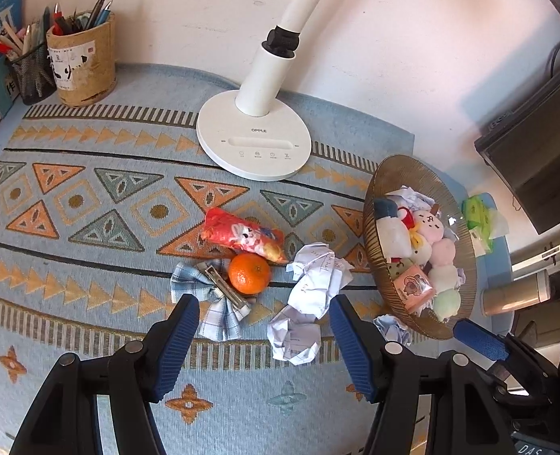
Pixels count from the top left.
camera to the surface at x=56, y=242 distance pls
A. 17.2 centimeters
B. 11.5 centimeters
A. 17.2 centimeters
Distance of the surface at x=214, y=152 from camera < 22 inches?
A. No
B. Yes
B. Yes
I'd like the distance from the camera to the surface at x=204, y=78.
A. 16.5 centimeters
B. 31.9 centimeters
B. 31.9 centimeters
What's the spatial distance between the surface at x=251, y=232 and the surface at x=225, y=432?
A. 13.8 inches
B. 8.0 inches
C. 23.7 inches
B. 8.0 inches
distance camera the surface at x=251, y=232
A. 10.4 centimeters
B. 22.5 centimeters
B. 22.5 centimeters
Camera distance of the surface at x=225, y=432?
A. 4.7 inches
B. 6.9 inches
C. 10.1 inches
B. 6.9 inches
